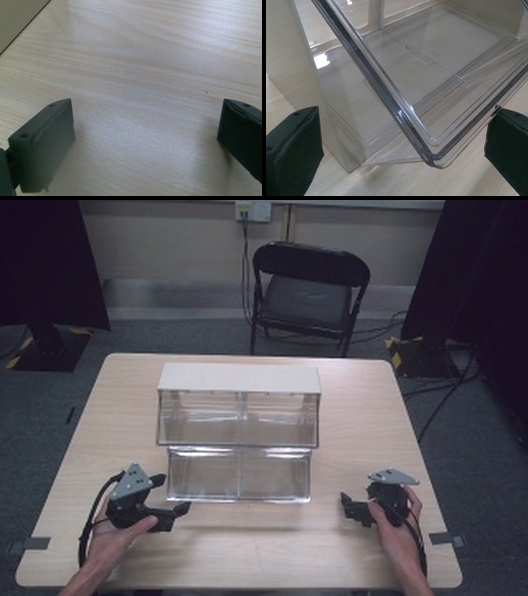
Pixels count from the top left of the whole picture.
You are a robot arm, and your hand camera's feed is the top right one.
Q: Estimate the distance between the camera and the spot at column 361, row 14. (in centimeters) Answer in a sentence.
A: Its depth is about 25.1 cm.
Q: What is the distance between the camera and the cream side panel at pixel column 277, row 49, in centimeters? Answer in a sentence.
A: The depth is 12.3 cm.
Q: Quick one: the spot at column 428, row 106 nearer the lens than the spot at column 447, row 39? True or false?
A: True
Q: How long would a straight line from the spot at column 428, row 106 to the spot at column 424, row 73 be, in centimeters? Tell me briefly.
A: Roughly 4.3 cm in a straight line.
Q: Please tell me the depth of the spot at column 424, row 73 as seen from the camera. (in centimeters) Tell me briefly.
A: 22.1 cm from the camera.
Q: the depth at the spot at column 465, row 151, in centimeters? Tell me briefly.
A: Roughly 16.6 cm from the viewpoint.
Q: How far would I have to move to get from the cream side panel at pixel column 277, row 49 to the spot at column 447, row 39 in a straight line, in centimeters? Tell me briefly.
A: About 19.8 cm.
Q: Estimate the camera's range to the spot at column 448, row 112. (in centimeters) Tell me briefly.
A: Somewhere near 19.2 cm.
